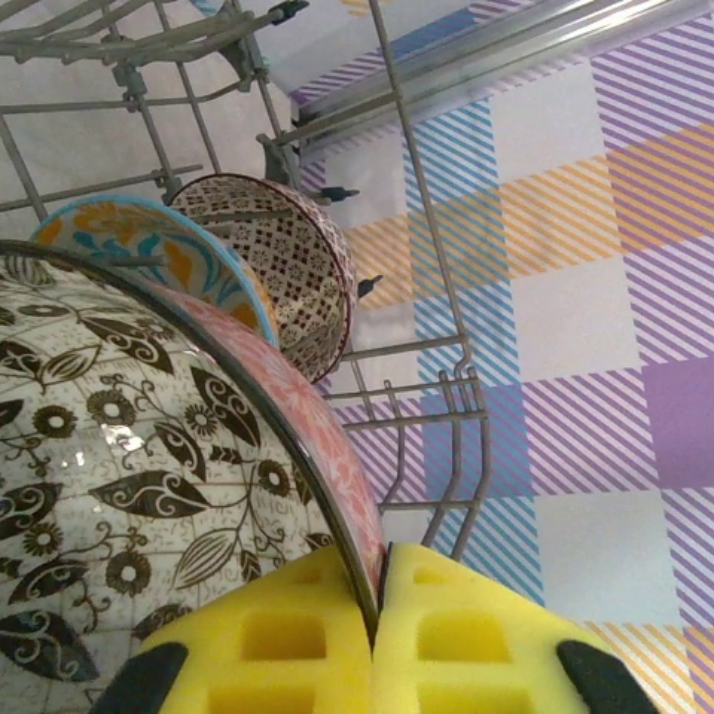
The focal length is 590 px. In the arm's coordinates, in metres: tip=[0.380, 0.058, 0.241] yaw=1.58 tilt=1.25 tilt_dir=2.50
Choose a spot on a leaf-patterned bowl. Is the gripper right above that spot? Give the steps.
Leaf-patterned bowl: at (57, 448)
Going straight down, the gripper lands at: (16, 589)
Error right in the picture ~ -0.005 m, ignoring height (the point only appears right of the landing spot because of the viewpoint)
Error up in the picture ~ 0.031 m
Picture right, in the arm's axes = (cos(yaw), sin(yaw)) = (cos(1.58), sin(1.58)) = (-0.009, 1.000)
Picture up, in the arm's axes = (-sin(yaw), cos(yaw)) = (-1.000, -0.009)
Move = error right * picture right + error up * picture up = -0.005 * (-0.009, 1.000) + 0.031 * (-1.000, -0.009) = (-0.031, -0.005) m
Target = tip + move = (0.380, 0.058) + (-0.031, -0.005) = (0.349, 0.053) m
Distance to move = sqrt((-0.031)**2 + (-0.005)**2) = 0.031 m
Lined up (within 0.02 m)? 0.031 >= 0.02, so no
